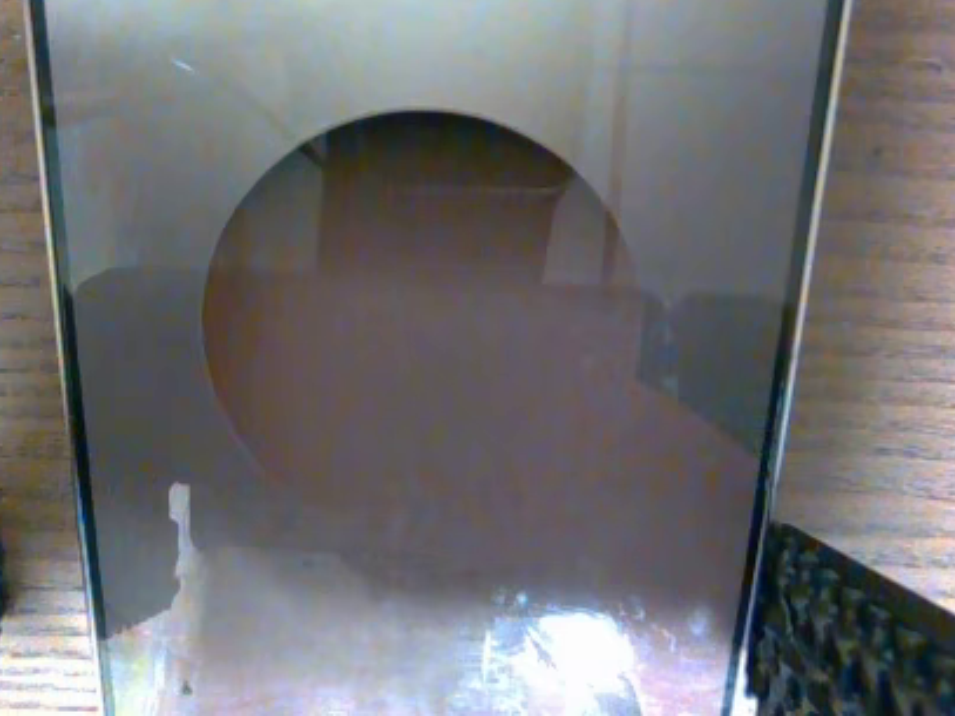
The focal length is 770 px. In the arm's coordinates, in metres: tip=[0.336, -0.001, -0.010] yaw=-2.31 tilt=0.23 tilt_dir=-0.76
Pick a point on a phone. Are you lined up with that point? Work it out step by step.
Phone: at (437, 95)
Spot straight below the gripper: (375, 564)
Error right in the picture ≈ 0.006 m
Error up in the picture ≈ 0.057 m
Picture right, in the arm's axes = (cos(yaw), sin(yaw)) = (cos(-2.31), sin(-2.31)) = (-0.674, -0.739)
Picture up, in the arm's axes = (-sin(yaw), cos(yaw)) = (0.739, -0.674)
Move = error right * picture right + error up * picture up = 0.006 * (-0.674, -0.739) + 0.057 * (0.739, -0.674) = (0.038, -0.043) m
New position = tip + move = (0.336, -0.001) + (0.038, -0.043) = (0.374, -0.044) m
Distance to move = sqrt(0.038^2 + (-0.043)^2) = 0.057 m
Lined up (within 0.02 m)? 0.057 >= 0.02, so no
